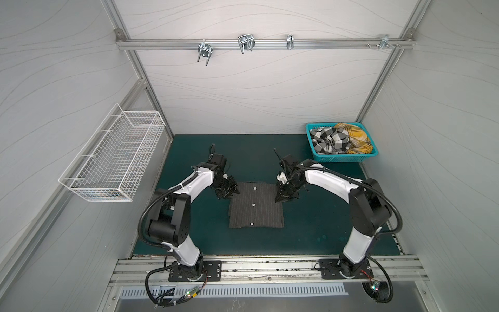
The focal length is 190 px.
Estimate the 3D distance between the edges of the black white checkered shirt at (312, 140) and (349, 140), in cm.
19.8
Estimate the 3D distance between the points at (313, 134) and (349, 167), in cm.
27.8
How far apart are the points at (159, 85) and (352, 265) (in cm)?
117.3
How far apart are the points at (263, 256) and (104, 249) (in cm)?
60.8
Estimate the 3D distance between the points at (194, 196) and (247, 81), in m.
0.658
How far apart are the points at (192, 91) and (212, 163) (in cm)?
48.7
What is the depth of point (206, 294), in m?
0.707
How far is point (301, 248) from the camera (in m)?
0.819
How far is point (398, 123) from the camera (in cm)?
88.4
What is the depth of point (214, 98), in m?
1.067
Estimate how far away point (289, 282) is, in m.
0.731
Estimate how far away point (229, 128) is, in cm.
123.7
